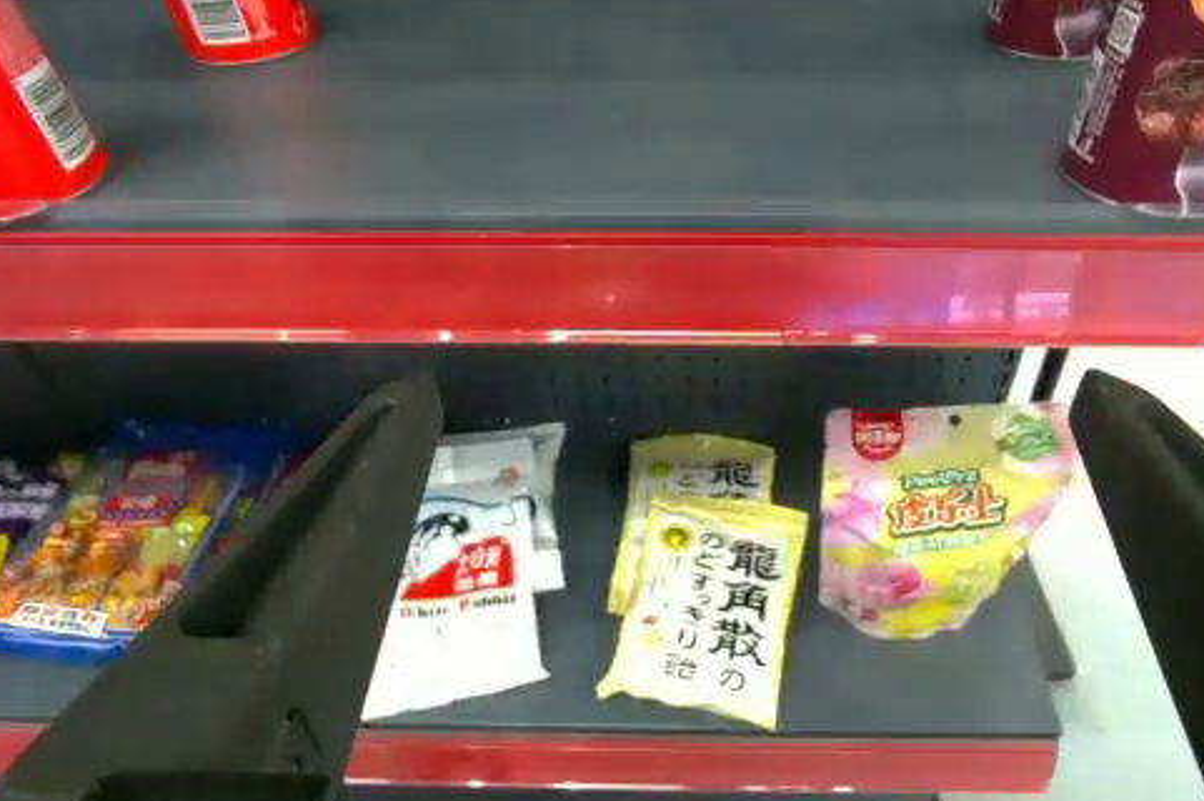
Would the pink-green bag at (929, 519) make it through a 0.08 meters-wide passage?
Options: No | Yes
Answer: No
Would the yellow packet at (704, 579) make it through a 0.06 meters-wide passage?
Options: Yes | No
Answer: No
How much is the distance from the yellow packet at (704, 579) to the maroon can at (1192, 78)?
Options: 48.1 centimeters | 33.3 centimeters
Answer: 48.1 centimeters
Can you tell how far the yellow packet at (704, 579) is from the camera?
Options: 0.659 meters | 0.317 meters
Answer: 0.659 meters
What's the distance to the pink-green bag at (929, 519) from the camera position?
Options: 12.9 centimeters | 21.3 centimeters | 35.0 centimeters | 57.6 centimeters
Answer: 57.6 centimeters
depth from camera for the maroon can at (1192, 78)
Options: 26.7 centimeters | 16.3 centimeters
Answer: 26.7 centimeters
